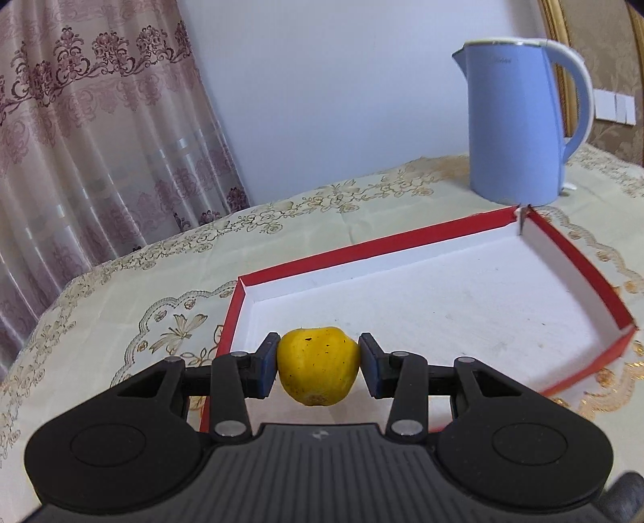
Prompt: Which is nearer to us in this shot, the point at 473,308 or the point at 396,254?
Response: The point at 473,308

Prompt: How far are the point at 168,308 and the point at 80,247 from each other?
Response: 60.7cm

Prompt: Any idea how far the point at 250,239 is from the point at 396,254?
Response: 24.0cm

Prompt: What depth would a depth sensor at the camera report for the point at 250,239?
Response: 44.8cm

